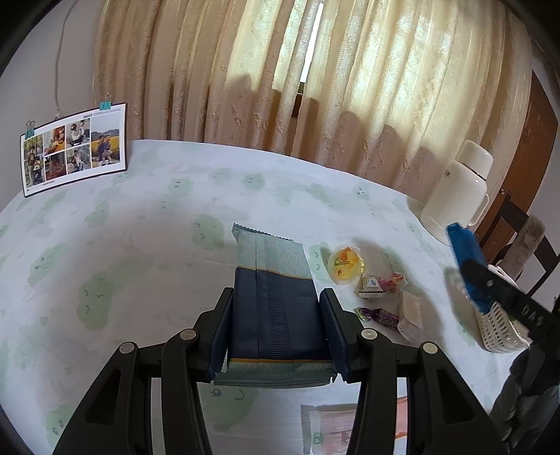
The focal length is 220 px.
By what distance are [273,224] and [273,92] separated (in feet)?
2.166

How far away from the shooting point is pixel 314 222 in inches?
13.05

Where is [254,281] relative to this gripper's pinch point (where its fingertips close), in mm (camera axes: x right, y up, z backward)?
(-13, 10, 13)

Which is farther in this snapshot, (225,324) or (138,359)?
(225,324)

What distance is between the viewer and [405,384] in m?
0.154

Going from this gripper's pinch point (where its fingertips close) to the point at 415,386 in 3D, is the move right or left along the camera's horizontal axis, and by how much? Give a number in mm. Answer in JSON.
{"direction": "right", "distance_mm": 50}

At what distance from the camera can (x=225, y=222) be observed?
0.938ft

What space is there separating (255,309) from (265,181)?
1.073 ft

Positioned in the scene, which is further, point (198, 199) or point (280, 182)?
point (280, 182)

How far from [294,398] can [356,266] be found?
161 mm

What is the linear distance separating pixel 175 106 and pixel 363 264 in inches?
35.86

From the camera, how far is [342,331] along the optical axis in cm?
7.8

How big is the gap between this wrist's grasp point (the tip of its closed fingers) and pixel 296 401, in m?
0.099

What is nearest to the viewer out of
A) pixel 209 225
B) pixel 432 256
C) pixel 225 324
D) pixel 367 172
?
pixel 225 324

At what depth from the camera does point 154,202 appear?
28.6 cm

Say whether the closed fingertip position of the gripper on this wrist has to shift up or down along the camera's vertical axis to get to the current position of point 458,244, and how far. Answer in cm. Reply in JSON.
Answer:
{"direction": "up", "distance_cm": 2.8}

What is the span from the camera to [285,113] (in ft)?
2.406

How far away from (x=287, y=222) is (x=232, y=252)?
0.339 ft

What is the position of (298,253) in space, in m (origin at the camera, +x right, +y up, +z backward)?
(0.014, -0.011, -0.151)

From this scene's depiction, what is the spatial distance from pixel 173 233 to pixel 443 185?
1.749 feet

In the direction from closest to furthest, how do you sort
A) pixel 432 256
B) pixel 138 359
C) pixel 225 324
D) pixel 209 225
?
pixel 138 359
pixel 225 324
pixel 209 225
pixel 432 256

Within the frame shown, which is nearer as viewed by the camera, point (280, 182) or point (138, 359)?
point (138, 359)

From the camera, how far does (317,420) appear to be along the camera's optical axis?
0.125 m

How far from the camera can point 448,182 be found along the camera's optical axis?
35.8cm

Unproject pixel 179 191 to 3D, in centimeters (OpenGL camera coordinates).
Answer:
(-16.3, 7.6, -32.0)

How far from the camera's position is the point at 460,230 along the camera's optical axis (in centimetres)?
15.2

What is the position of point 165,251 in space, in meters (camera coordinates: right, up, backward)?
(-0.131, -0.016, -0.225)
